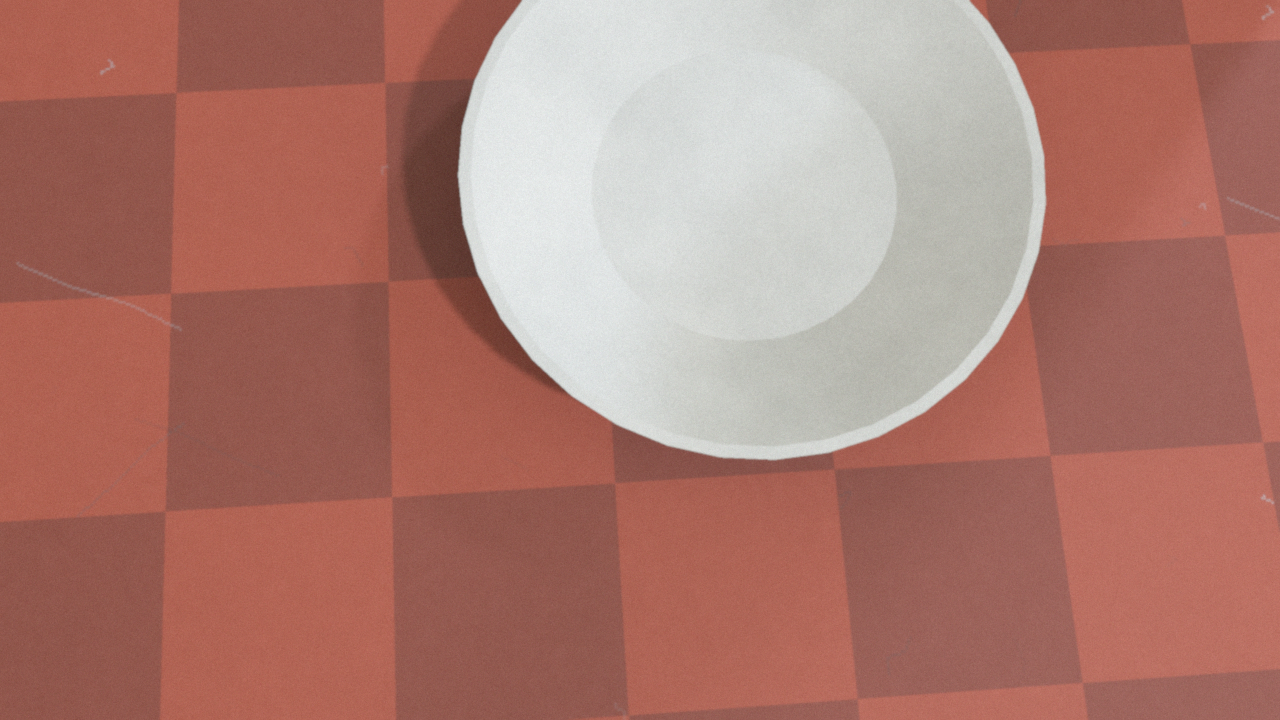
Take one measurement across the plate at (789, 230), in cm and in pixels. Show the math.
True size ≈ 13.9 cm
Edges: (465, 230), (1041, 230)
Size in the image = 1041 - 465 = 576 px
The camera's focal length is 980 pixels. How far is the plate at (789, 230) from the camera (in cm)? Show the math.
Depth = focal length * true size / size in the image = 980 * 13.9 / 576 = 23.6 cm
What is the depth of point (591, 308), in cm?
24.2
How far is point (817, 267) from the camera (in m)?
0.252
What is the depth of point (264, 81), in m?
0.263
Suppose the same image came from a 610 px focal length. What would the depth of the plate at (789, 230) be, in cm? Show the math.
Depth = focal length * true size / size in the image = 610 * 13.9 / 576 = 14.7 cm
